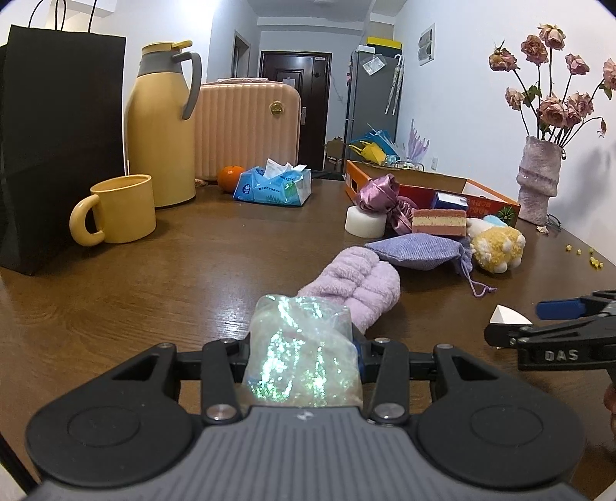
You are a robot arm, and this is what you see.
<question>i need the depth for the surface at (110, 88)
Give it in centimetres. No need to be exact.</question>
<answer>Roughly 33 cm from the viewpoint.</answer>
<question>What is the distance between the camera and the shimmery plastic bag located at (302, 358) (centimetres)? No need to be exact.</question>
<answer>Somewhere near 9 cm.</answer>
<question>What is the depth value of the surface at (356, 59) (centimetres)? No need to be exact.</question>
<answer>260 cm from the camera.</answer>
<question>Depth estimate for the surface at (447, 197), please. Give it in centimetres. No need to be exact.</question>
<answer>Roughly 40 cm.</answer>
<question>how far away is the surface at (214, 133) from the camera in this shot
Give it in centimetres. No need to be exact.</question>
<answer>59 cm.</answer>
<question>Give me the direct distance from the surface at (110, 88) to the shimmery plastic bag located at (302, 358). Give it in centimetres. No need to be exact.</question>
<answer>Looks like 51 cm.</answer>
